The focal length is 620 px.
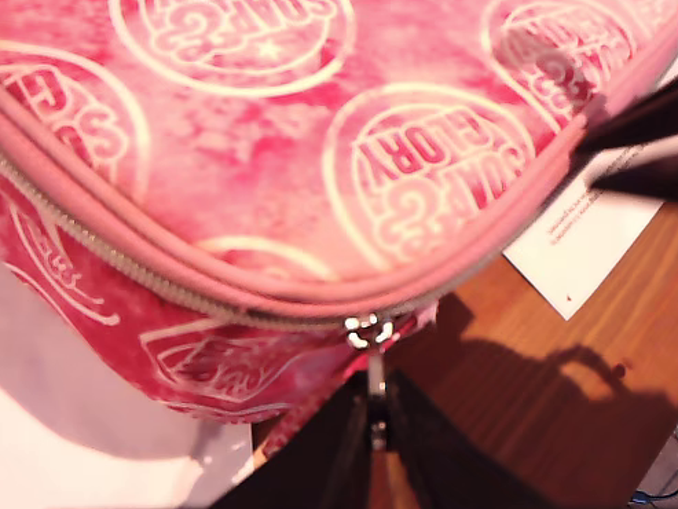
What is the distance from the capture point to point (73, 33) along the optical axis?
0.14m

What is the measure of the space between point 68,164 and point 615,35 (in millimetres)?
149

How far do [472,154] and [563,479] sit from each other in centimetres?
16.4

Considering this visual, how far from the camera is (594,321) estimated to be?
286 millimetres

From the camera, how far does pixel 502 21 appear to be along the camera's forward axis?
6.74 inches

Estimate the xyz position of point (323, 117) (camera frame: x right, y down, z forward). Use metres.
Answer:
(-0.003, -0.032, 0.143)

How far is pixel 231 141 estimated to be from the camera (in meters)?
0.14

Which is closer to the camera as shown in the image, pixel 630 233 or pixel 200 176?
pixel 200 176

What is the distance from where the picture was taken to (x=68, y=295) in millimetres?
159

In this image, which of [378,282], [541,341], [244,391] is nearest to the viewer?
[378,282]

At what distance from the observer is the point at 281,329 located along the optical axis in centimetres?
13.1

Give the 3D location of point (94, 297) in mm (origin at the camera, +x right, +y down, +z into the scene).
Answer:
(-58, 10, 150)

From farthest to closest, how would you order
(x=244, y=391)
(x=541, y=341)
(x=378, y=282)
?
(x=541, y=341) > (x=244, y=391) > (x=378, y=282)

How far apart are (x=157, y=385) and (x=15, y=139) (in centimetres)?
7.6

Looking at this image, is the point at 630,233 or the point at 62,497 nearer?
the point at 62,497

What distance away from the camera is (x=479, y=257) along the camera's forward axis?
0.458 ft

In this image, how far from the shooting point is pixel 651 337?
29.3 cm

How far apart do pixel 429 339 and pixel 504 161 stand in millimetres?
121

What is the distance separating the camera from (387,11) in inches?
6.50

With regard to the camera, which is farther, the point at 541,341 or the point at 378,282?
the point at 541,341

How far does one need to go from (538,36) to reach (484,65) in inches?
0.85

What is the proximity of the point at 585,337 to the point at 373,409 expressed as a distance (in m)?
0.20

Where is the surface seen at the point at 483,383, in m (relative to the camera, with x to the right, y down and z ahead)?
(0.060, 0.053, 0.255)
